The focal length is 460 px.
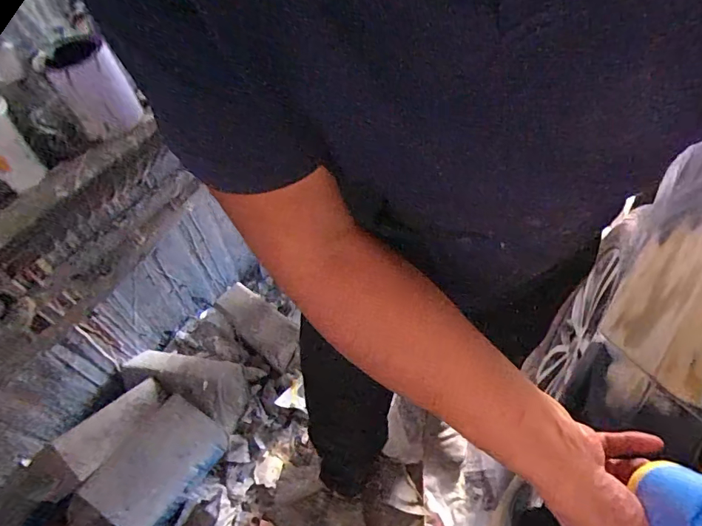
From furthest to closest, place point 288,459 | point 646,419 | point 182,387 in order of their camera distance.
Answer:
point 288,459 → point 182,387 → point 646,419

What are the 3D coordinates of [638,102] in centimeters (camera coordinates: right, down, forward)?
(19.5, -10.9, 31.5)

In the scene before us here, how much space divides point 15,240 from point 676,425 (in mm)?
900

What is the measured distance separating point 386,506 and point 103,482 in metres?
0.647

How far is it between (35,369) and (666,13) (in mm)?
1130

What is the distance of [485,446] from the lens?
34.0 centimetres

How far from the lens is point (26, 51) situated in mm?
679

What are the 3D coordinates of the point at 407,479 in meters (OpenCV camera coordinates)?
(0.143, 0.553, 1.180)

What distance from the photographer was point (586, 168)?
13.42 inches

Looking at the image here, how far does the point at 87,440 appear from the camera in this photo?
0.970 metres

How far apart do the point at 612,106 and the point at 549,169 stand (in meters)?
0.057

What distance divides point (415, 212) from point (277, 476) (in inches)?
40.51

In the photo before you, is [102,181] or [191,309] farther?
[191,309]

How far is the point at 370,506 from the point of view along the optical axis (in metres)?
1.149

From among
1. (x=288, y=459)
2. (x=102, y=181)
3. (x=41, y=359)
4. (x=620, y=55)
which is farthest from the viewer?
(x=288, y=459)

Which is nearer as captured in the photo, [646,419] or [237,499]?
[646,419]

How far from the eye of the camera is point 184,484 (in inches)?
38.97

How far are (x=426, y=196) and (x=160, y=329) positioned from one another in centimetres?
109.3

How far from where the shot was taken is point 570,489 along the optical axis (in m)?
0.340

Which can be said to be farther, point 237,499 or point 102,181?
point 237,499

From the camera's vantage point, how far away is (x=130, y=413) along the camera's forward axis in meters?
1.037

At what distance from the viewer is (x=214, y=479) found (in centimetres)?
106.0

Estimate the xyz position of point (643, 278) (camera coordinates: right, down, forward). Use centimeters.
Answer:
(37.8, 2.0, 59.9)
